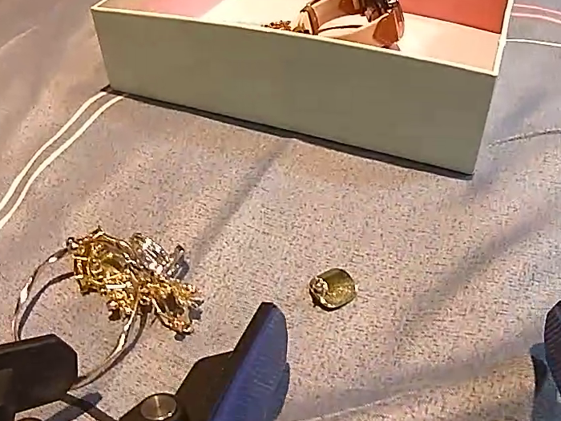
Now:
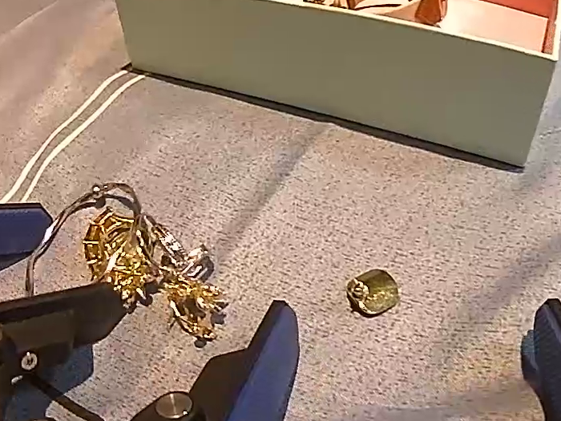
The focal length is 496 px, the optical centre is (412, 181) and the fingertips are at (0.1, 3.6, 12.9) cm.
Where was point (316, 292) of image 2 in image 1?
[282, 289]
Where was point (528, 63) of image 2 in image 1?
[473, 80]
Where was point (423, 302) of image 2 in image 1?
[378, 297]
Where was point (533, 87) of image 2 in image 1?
[478, 101]
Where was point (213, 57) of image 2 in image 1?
[186, 79]
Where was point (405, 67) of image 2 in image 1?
[362, 86]
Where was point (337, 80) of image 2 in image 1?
[300, 99]
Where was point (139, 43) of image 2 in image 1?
[117, 66]
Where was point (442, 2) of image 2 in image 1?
[399, 22]
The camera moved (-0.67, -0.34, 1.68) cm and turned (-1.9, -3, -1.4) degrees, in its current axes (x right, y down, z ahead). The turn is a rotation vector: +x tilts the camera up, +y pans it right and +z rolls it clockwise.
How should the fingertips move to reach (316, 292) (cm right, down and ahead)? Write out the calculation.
Same point in image 1: (282, 289)
Lens distortion: small
Corrected for the turn = (282, 289) rotated by (1.9, 3, 1.4) degrees = (308, 268)
Parallax in y = 268 - 292 = -24 px
Pixels from centre = 268 - 181 = 87 px
Depth = (focal length × move down - pixels from centre × move ahead) / parallax = (496 × (-0.34) - 87 × 1.68) / (-24) = (-168.64 - 146.16) / (-24) = -314.8 / (-24) = 13.1 cm
Right of the camera = (x - centre x) × depth / focal length = (316 - 412) × 13.1 / 496 = -2.5 cm
Down from the camera = (y - centre y) × depth / focal length = (292 - 181) × 13.1 / 496 = 2.9 cm
Offset = (right, down, depth) - fingertips = (-2.5, 2.9, 13.1) - (0.1, 3.6, 12.9) = (-2.6, -0.7, 0.2) cm
Between the fingers? maybe
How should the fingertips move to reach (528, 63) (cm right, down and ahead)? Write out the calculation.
Same point in image 1: (473, 80)
Lens distortion: too large to triangulate
Depth ≈ 15.6 cm
Right of the camera ≈ 3.8 cm
Down from the camera ≈ -3.9 cm
Offset = (right, down, depth) - fingertips = (3.8, -3.9, 15.6) - (0.1, 3.6, 12.9) = (3.7, -7.5, 2.7) cm
Between the fingers? no
